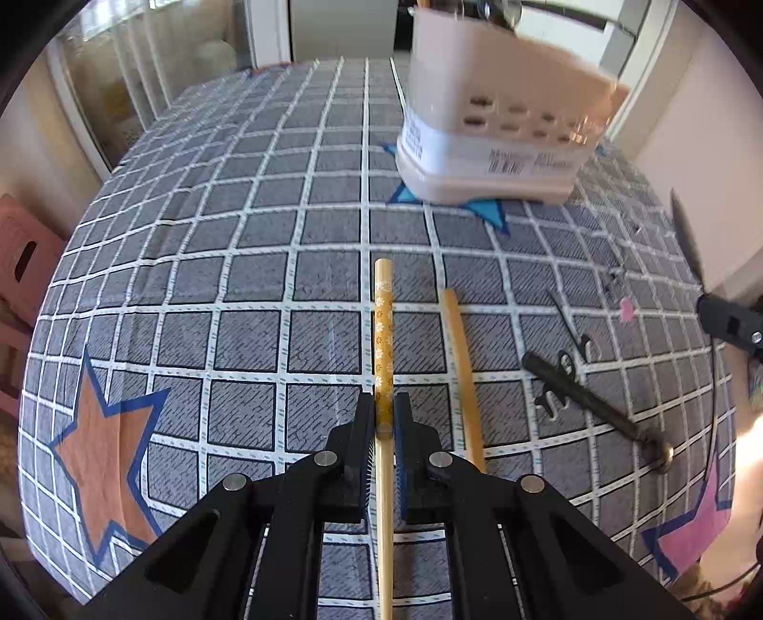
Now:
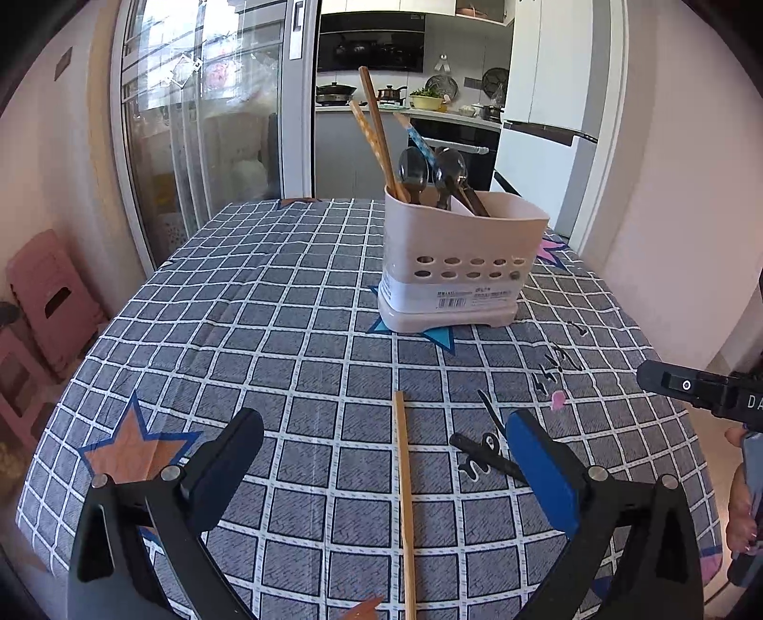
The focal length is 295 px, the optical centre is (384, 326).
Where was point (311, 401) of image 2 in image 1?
[319, 314]
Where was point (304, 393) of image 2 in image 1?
[307, 303]
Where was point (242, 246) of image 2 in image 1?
[206, 123]
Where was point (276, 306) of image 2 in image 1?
[253, 181]
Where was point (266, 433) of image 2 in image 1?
[257, 376]
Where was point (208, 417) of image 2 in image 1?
[173, 364]
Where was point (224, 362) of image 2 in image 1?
[187, 274]
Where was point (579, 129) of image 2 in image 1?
[615, 18]
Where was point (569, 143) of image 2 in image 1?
[601, 28]
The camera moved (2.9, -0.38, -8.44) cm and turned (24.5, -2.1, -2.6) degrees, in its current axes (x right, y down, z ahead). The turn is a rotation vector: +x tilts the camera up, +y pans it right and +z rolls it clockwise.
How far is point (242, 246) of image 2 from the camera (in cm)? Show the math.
Same point in image 1: (206, 123)
Lens distortion: too large to triangulate
Depth ≈ 42.6 cm
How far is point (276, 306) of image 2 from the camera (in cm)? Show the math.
Same point in image 1: (253, 181)
Lens distortion: too large to triangulate
Depth ≈ 31.5 cm
